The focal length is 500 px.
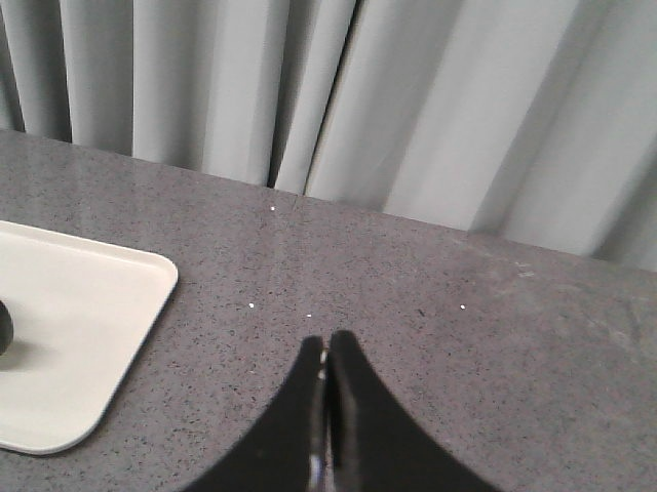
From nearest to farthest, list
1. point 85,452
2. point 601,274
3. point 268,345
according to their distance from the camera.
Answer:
point 85,452 < point 268,345 < point 601,274

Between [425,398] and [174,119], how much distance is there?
0.47 metres

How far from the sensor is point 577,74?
1.987 feet

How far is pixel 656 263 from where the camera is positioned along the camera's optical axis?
707mm

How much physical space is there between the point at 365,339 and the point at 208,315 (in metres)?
0.15

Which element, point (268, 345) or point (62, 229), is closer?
point (268, 345)

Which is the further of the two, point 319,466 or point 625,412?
point 625,412

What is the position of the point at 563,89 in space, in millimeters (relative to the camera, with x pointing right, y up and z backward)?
(284, 173, -610)

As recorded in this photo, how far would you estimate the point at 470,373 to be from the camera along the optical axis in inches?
19.04

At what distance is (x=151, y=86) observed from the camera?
636mm

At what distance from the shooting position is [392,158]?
69.9 centimetres

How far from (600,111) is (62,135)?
71.3 centimetres

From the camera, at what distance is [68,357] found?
16.09 inches

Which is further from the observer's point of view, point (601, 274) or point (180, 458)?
point (601, 274)

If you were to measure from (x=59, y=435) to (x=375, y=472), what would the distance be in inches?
14.35

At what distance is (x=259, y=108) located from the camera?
0.63 meters

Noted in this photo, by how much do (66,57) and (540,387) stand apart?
0.66 metres

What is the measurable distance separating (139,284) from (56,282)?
71mm

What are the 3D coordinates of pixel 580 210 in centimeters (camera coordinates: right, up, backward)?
(34.3, 3.2, -68.5)

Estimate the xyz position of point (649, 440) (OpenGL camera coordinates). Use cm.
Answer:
(29.1, -18.6, -45.7)

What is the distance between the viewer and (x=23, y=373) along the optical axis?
1.279 feet

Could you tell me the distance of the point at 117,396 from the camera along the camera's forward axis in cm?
39.1

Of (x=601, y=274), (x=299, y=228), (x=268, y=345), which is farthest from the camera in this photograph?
(x=601, y=274)
